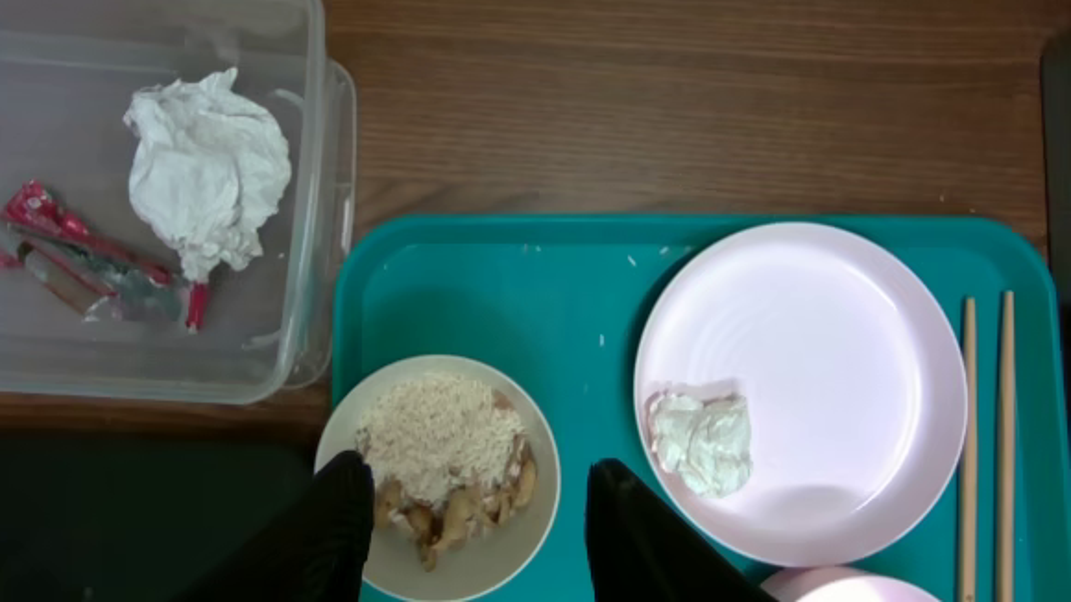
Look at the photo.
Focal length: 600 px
In this photo, the way the white tissue @ (x=211, y=170) must go, left or right, to reach the bowl @ (x=473, y=571) is right.
Carrying the teal serving tray @ (x=523, y=294) to the white tissue @ (x=211, y=170) means a horizontal move to the left in the frame.
The answer for where the white tissue @ (x=211, y=170) is vertically in the image relative to the bowl @ (x=473, y=571) is up.
Vertical direction in the photo, the teal serving tray @ (x=523, y=294) to the bowl @ (x=473, y=571): down.
